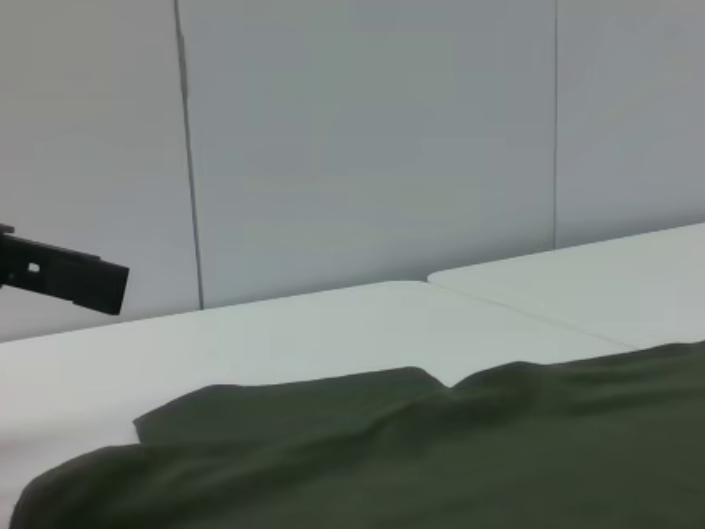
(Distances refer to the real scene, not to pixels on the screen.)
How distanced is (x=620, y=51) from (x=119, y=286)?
0.69 metres

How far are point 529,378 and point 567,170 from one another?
0.47 meters

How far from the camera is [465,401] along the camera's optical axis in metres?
0.56

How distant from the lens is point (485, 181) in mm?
976

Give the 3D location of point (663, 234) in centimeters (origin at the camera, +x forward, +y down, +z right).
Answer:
(108.1, -3.3, 33.7)

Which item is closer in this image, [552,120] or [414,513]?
[414,513]

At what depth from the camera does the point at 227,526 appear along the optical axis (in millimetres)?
434

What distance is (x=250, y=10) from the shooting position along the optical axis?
822mm

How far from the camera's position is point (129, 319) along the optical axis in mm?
819

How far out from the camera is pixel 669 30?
1.05 meters

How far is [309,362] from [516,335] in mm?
155

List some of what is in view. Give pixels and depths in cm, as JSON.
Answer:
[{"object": "shirt", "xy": [513, 501], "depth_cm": 44.3}]

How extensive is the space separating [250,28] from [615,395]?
438 millimetres

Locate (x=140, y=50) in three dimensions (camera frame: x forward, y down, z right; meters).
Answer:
(0.786, -0.169, -0.167)

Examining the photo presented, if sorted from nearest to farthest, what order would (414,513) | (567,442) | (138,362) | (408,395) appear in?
(414,513) < (567,442) < (408,395) < (138,362)

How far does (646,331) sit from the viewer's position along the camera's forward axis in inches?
28.46

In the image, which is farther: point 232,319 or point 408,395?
point 232,319

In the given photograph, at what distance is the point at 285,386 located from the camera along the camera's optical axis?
2.040 feet
